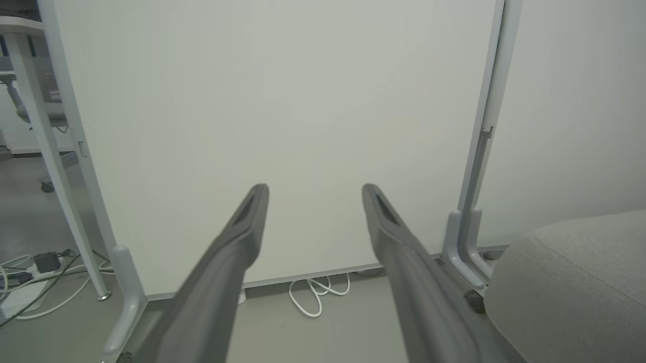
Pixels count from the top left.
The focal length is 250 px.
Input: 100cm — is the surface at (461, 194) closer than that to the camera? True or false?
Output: true
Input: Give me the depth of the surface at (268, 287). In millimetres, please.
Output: ~805mm
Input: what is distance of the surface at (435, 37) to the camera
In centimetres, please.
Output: ~59.2cm
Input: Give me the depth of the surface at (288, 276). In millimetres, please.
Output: ~737mm
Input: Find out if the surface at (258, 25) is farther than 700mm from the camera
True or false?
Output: false
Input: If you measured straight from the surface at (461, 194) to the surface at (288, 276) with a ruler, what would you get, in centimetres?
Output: ~59.2cm
